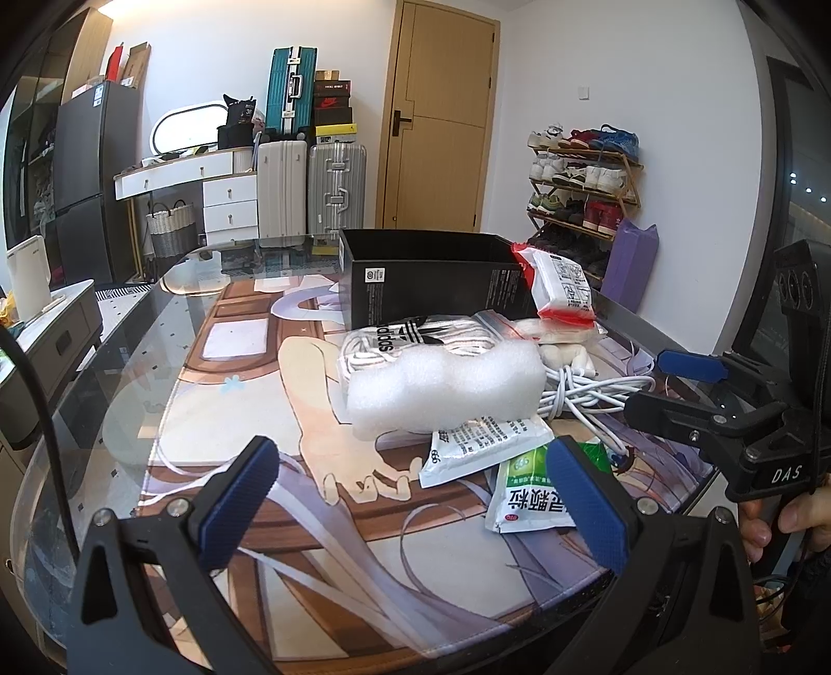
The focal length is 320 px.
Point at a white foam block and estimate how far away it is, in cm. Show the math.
Pixel: (431, 390)
Edge pixels: (347, 393), (545, 382)
Span in pixels = √((545 − 347)² + (393 − 382)²) = 198 px
True span ≈ 9.0 cm
Distance = focal length × true span / span in pixels = 320 × 9.0 / 198 = 14.5 cm
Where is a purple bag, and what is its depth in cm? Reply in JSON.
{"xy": [627, 272], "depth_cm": 119.2}
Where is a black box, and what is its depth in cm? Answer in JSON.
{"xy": [327, 116], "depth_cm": 152.8}
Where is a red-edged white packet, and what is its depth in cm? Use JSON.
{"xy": [558, 284], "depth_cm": 20.2}
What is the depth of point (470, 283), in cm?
22.8
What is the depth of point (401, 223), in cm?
244.5
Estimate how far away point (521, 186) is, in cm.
208.7
